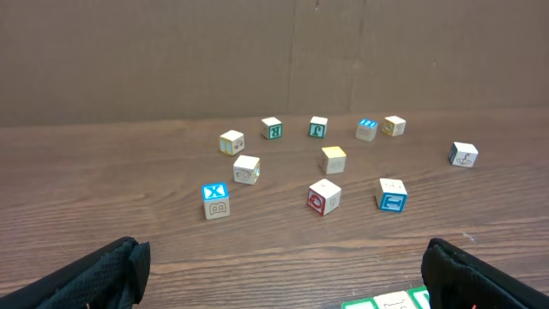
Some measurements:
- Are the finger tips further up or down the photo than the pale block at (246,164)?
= down
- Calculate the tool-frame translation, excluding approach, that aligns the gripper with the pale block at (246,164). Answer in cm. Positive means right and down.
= [-4.1, 11.3]
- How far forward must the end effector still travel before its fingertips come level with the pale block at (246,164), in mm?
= 278
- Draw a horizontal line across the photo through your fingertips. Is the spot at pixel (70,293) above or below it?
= below
